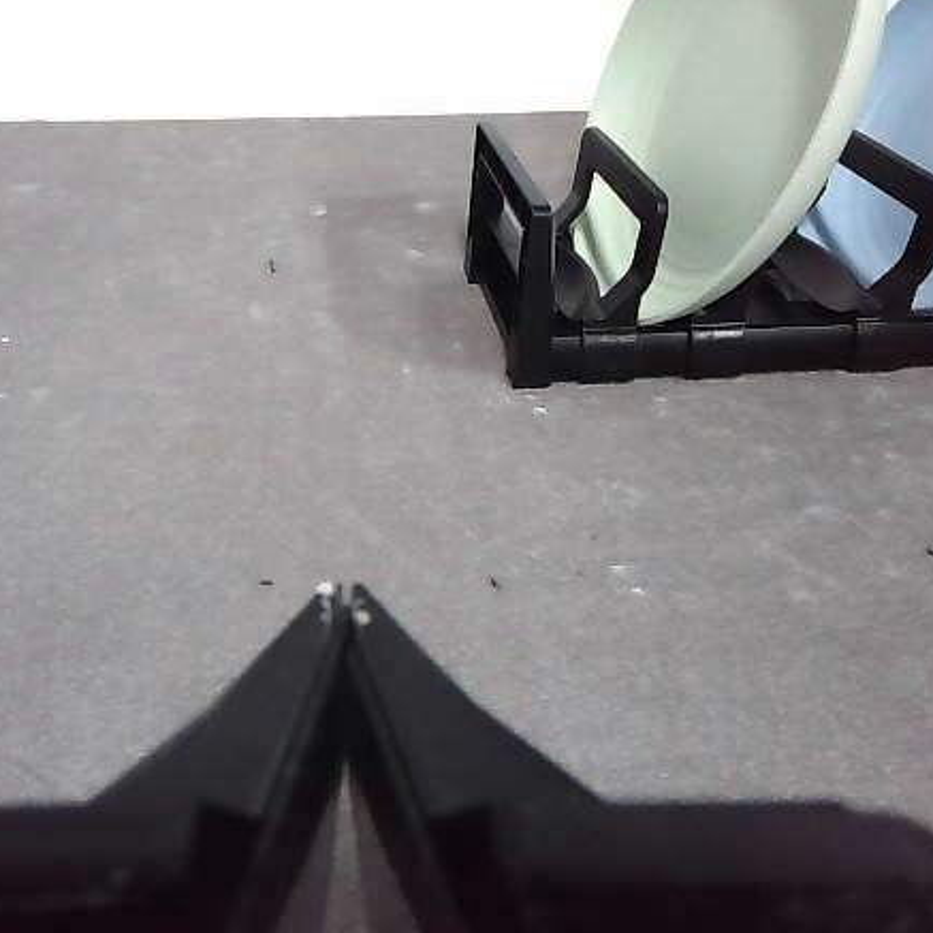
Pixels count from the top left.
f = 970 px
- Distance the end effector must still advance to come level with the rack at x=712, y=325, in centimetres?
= 28.6
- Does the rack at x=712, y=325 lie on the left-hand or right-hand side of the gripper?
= right
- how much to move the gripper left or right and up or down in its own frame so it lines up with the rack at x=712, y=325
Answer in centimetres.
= right: 15.6, then down: 3.4
